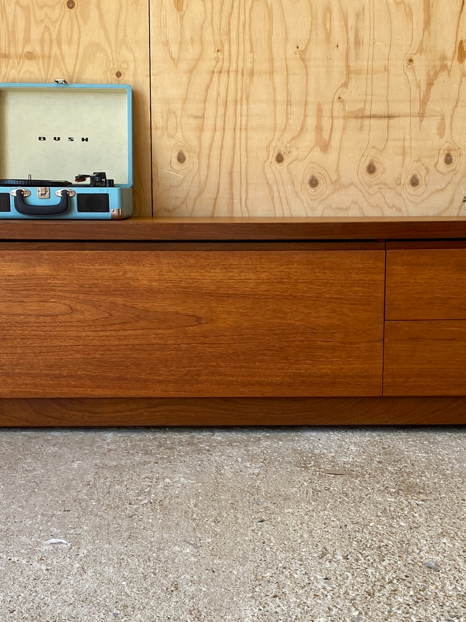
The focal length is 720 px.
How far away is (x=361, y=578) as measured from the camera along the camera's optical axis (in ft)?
4.12

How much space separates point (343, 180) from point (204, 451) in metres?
1.07

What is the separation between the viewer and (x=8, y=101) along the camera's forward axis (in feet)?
8.11

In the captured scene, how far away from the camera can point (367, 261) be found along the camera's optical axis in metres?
2.02

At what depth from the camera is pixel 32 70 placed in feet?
8.07

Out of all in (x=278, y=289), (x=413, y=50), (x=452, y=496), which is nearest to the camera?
(x=452, y=496)

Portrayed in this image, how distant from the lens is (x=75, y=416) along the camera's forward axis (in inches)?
83.8

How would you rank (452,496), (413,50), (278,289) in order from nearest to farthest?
(452,496), (278,289), (413,50)

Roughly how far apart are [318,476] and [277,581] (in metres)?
0.52

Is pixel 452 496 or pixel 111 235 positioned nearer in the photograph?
pixel 452 496

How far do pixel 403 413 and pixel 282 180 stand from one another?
2.94 feet

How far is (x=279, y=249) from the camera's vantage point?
203 cm

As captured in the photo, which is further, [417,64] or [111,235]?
[417,64]

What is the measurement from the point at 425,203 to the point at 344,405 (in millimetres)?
811

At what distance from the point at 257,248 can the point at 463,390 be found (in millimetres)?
718

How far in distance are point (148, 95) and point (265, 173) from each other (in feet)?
1.54

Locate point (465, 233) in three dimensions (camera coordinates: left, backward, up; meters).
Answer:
(-0.65, -2.01, 0.22)

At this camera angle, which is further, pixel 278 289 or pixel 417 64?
pixel 417 64

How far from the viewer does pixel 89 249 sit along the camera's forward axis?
80.6 inches

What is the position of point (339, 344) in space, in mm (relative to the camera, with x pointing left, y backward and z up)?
(-303, -2042, -95)

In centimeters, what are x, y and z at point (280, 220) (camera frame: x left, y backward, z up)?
(-14, -213, 27)

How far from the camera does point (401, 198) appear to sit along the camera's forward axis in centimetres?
246

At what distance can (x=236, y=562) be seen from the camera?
132 centimetres
